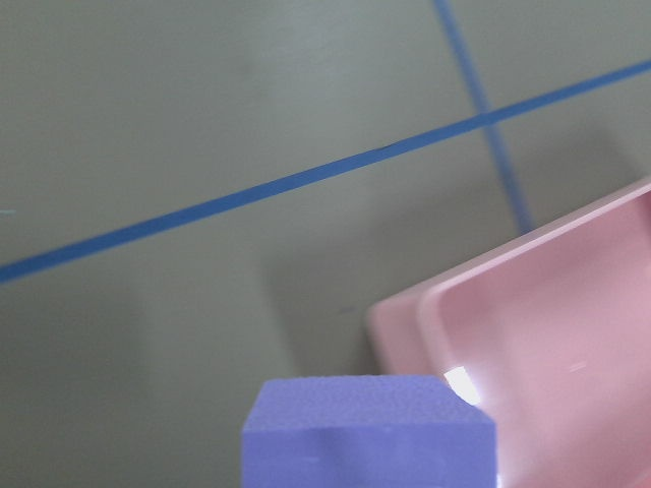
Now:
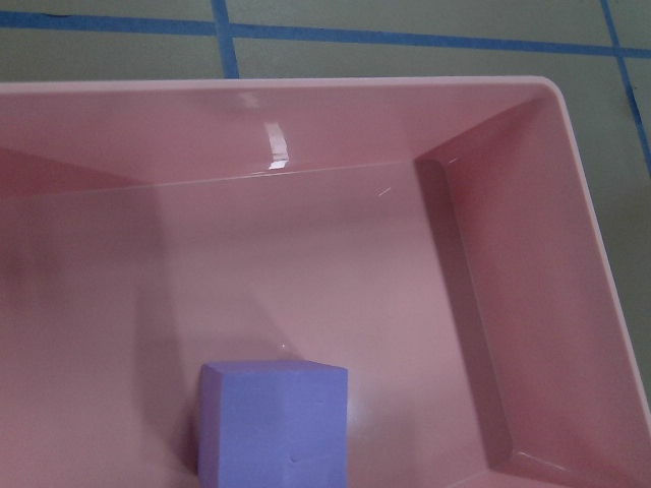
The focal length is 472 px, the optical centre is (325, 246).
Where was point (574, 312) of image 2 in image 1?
out of view
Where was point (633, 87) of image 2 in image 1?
out of view
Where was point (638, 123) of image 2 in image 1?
out of view
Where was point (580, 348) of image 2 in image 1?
out of view
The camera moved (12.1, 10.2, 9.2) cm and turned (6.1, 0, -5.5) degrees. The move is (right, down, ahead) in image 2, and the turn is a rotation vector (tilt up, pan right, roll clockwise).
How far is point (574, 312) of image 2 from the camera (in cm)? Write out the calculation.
In image 1: out of view, so can't triangulate
Estimated depth ≈ 27.8 cm
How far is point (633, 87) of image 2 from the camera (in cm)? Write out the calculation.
In image 1: out of view, so can't triangulate
Estimated depth ≈ 46.9 cm
